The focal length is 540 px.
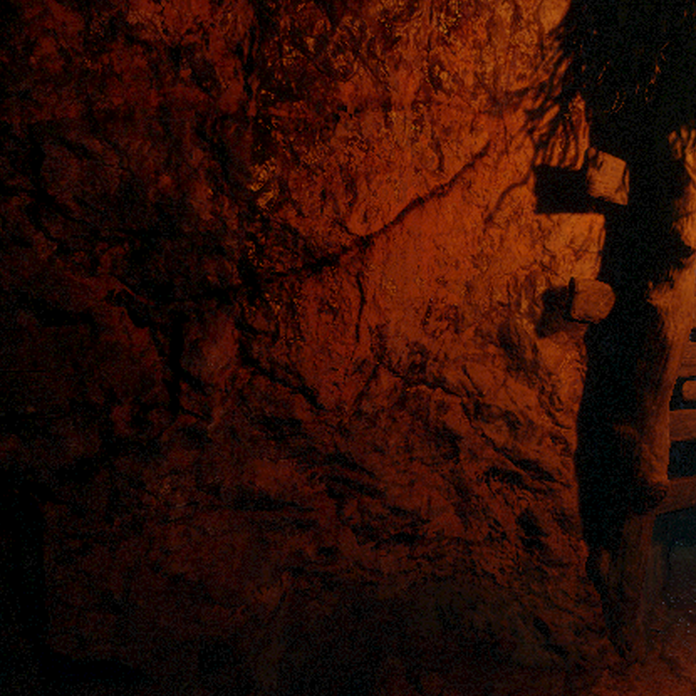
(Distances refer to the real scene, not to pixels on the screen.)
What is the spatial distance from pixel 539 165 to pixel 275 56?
1.60 m

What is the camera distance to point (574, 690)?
9.42ft

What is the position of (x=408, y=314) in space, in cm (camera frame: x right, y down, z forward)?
(33, -17, 278)

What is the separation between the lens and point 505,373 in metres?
3.12

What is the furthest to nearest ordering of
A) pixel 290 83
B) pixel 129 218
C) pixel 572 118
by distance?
pixel 572 118, pixel 290 83, pixel 129 218

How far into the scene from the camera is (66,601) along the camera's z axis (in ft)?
7.47

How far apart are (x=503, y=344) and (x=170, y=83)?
6.89ft

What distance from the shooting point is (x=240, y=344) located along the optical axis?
242cm

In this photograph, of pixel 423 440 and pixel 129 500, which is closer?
pixel 129 500

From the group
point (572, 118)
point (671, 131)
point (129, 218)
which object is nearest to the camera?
point (129, 218)

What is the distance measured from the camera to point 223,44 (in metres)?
2.29

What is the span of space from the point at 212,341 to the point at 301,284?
0.46 metres

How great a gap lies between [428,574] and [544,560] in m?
0.72

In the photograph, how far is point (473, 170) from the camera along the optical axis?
116 inches

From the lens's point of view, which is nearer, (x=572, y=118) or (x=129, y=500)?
(x=129, y=500)

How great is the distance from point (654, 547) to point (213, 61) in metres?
4.62

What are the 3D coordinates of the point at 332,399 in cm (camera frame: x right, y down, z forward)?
(-6, 26, 268)

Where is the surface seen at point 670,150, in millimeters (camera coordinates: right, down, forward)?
(1782, -1093, 2788)

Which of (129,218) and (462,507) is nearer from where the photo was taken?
(129,218)

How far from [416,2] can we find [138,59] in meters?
1.32

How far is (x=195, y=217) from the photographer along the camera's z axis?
2.30 metres

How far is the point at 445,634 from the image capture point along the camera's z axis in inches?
131

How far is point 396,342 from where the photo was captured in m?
2.79
